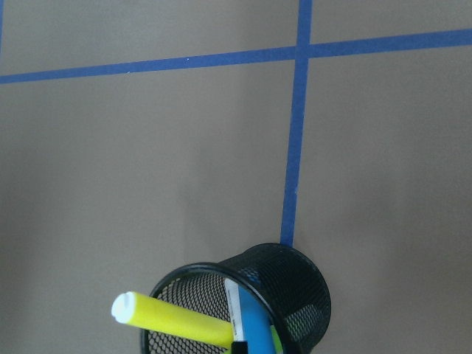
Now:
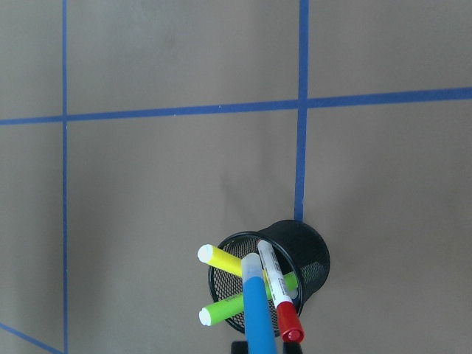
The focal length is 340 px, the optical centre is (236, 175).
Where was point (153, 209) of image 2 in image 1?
[93, 199]
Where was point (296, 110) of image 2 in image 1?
[292, 61]
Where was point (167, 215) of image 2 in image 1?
[110, 207]
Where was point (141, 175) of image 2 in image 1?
[82, 152]
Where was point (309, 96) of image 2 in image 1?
[312, 42]
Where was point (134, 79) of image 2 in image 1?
[81, 27]
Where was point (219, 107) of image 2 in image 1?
[187, 60]
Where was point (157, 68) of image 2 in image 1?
[111, 12]
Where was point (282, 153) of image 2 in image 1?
[269, 122]
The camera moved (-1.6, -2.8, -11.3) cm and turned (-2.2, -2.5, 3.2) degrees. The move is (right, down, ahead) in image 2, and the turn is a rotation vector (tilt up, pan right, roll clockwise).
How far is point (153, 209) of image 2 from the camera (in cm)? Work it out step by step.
Match in image 1: (93, 199)
Lens distortion: small
Without the rotation = (93, 199) rotated by (2.2, 2.5, -3.2) degrees = (112, 193)
Disparity in x = 112 - 153 = -41 px
Pixels from centre = 112 - 236 = -124 px
Depth = (focal length * move right - pixels from centre * move ahead) / disparity = (340 * (-1.6) - (-124) * (-11.3)) / (-41) = (-544 - 1401.2) / (-41) = -1945.2 / (-41) = 47.4 cm
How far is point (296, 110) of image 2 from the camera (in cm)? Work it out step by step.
Match in image 1: (292, 61)
Lens distortion: small
Without the rotation = (292, 61) rotated by (2.2, 2.5, -3.2) degrees = (301, 42)
Disparity in y = 42 - 110 = -68 px
Pixels from centre = 42 - 175 = -133 px
Depth = (focal length * move down - pixels from centre * move ahead) / disparity = (340 * (-2.8) - (-133) * (-11.3)) / (-68) = (-952 - 1502.9) / (-68) = -2454.9 / (-68) = 36.1 cm
